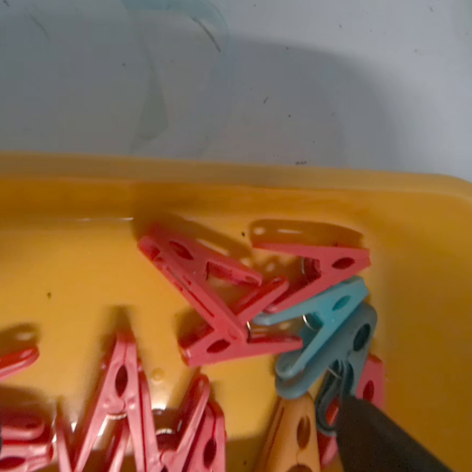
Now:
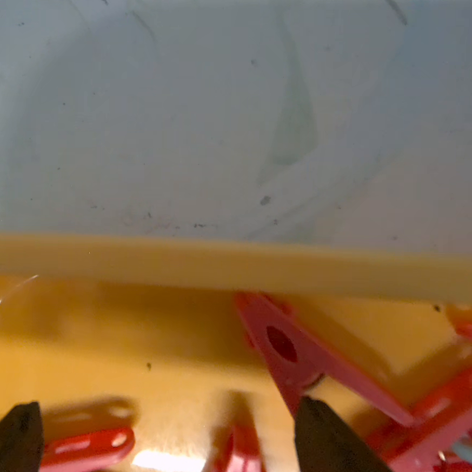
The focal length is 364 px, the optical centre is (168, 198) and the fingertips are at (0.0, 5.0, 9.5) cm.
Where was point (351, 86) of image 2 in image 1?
[188, 88]
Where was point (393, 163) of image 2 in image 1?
[216, 141]
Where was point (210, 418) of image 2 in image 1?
[98, 329]
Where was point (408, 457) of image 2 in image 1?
[231, 324]
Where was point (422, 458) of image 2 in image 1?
[238, 324]
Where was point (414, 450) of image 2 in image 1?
[235, 320]
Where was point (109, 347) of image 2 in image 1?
[14, 280]
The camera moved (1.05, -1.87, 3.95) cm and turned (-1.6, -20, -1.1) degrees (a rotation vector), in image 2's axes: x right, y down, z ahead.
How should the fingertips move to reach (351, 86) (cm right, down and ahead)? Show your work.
In image 1: (188, 88)
Lens distortion: small
Without the rotation = (188, 88) rotated by (1.6, 20, 1.1) degrees = (327, 68)
Parallax in x = 327 − 351 = -24 px
Pixels from centre = 327 − 168 = 159 px
Depth = (focal length × move right − pixels from centre × move ahead) / parallax = (364 × 1.05 − 159 × 3.95) / (-24) = (382.2 − 628.05) / (-24) = -245.85 / (-24) = 10.2 cm
Right of the camera ≈ 5.1 cm
Down from the camera ≈ -2.9 cm
From the fingertips = (right, down, depth) − fingertips = (5.1, -2.9, 10.2) − (0.0, 5.0, 9.5) = (5.1, -7.9, 0.7) cm
Would the fingertips close on that exact spot? no
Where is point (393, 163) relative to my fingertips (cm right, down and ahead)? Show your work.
In image 1: (216, 141)
Lens distortion: small, but non-square pixels can throw off triangulation
Estimated depth ≈ 10.7 cm
Right of the camera = (x − centre x) × depth / focal length = (393 − 168) × 10.7 / 364 = 6.6 cm
Down from the camera = (y − centre y) × depth / focal length = (163 − 198) × 10.7 / 364 = -1.0 cm
From the fingertips = (right, down, depth) − fingertips = (6.6, -1.0, 10.7) − (0.0, 5.0, 9.5) = (6.6, -6.0, 1.2) cm
Would the fingertips close on that exact spot? no
